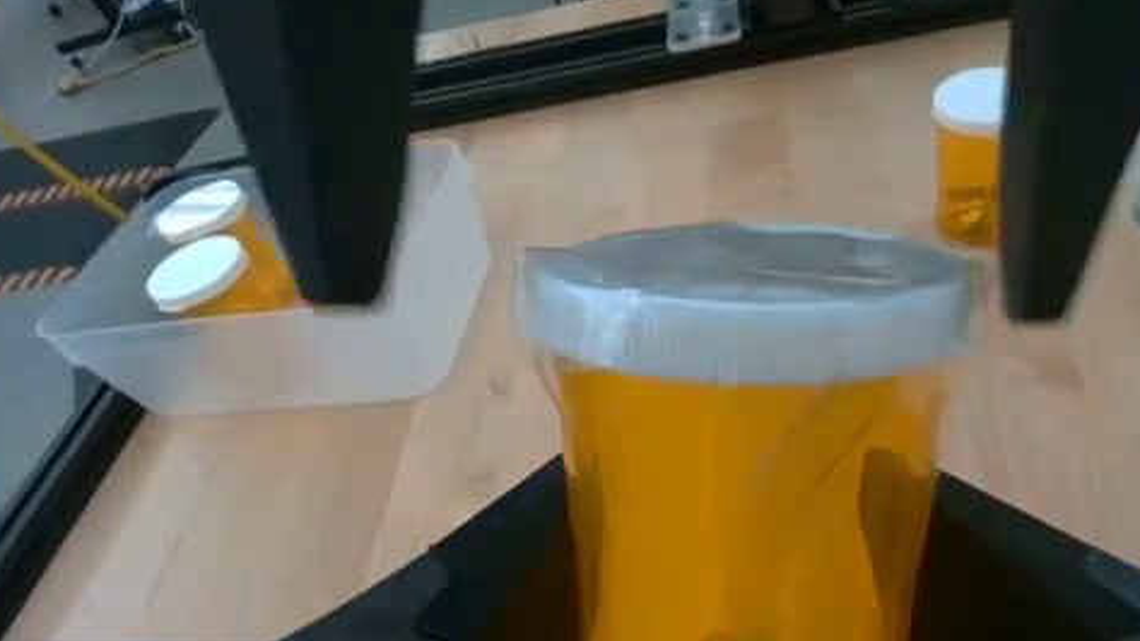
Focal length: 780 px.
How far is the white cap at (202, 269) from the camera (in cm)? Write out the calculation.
True size ≈ 4.3 cm
Edges: (151, 296), (241, 250)
Size in pixels = √((241 - 151)² + (296 - 250)²) = 101 px
Depth = focal length × true size / size in pixels = 780 × 4.3 / 101 = 33.2 cm
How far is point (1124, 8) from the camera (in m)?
0.063
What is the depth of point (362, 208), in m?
0.086
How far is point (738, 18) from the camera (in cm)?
52.2
